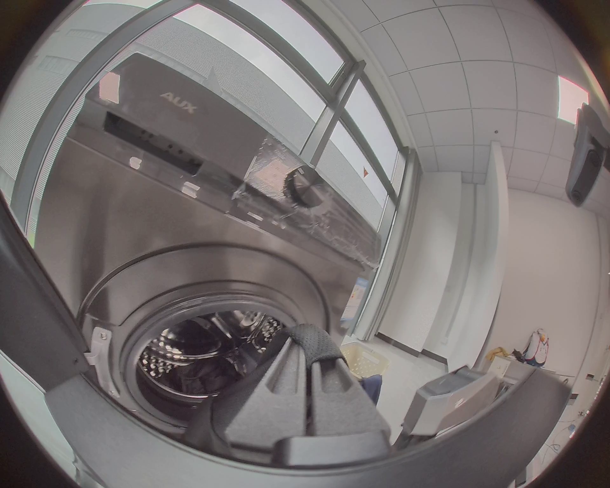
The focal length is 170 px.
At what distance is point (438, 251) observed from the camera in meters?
1.882

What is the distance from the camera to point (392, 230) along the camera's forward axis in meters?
2.028

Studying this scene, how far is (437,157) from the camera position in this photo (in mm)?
1894

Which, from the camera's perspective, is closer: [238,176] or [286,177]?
[238,176]

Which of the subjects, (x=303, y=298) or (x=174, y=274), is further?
(x=303, y=298)

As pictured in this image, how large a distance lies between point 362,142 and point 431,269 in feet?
6.043

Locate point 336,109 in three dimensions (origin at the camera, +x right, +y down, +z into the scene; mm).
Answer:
(254, -1055, 1061)

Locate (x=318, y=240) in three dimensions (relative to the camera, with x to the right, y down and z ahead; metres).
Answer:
(0.022, -0.005, 0.259)

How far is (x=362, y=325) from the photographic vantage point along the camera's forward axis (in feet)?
6.322

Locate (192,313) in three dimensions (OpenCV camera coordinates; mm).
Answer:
(-132, 82, 162)

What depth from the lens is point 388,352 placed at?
169.1 cm

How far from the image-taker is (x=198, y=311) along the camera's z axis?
16.7 cm

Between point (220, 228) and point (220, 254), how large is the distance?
1.31 inches

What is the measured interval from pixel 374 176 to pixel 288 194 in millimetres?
1923

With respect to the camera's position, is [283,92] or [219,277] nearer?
[219,277]

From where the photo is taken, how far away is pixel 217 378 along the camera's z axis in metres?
0.344

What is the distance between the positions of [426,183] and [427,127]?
0.939 meters

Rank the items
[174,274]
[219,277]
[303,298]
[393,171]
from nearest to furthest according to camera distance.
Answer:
[174,274], [219,277], [303,298], [393,171]

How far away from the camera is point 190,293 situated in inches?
6.48

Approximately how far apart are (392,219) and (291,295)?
2142 millimetres

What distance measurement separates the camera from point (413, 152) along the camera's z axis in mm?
2053

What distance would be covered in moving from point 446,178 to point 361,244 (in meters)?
2.926

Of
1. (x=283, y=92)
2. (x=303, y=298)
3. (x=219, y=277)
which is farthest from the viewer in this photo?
(x=283, y=92)
